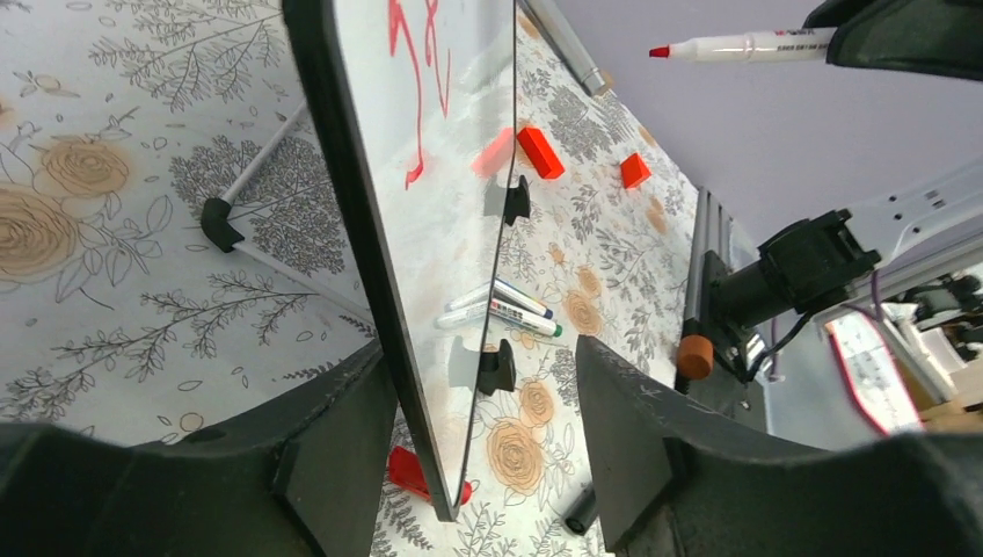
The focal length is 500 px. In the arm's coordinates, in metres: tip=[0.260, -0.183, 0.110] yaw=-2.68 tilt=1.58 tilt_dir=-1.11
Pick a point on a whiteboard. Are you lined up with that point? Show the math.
Whiteboard: pixel (428, 49)
Going straight down, the gripper lands at: (452, 371)
Error right in the image ~ -0.056 m
Error up in the image ~ 0.029 m
Image right, in the arm's axes = (cos(yaw), sin(yaw)) = (cos(-2.68), sin(-2.68)) = (-0.895, -0.445)
Image up, in the arm's axes = (-sin(yaw), cos(yaw)) = (0.445, -0.895)
Move = error right * image right + error up * image up = -0.056 * (-0.895, -0.445) + 0.029 * (0.445, -0.895) = (0.063, -0.001) m
Goal = tip + move = (0.260, -0.183) + (0.063, -0.001) = (0.323, -0.184) m
Length of the move = sqrt(0.063**2 + (-0.001)**2) = 0.063 m
Lined up (within 0.02 m)? 0.063 >= 0.02, so no
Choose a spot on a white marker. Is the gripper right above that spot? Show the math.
White marker: pixel (793, 45)
Going straight down, the gripper lands at: (452, 371)
Error right in the image ~ 0.053 m
Error up in the image ~ 0.090 m
Image right, in the arm's axes = (cos(yaw), sin(yaw)) = (cos(-2.68), sin(-2.68)) = (-0.895, -0.445)
Image up, in the arm's axes = (-sin(yaw), cos(yaw)) = (0.445, -0.895)
Move = error right * image right + error up * image up = 0.053 * (-0.895, -0.445) + 0.090 * (0.445, -0.895) = (-0.007, -0.104) m
Goal = tip + move = (0.260, -0.183) + (-0.007, -0.104) = (0.253, -0.287) m
Length of the move = sqrt((-0.007)**2 + (-0.104)**2) = 0.104 m
Lined up (within 0.02 m)? 0.104 >= 0.02, so no
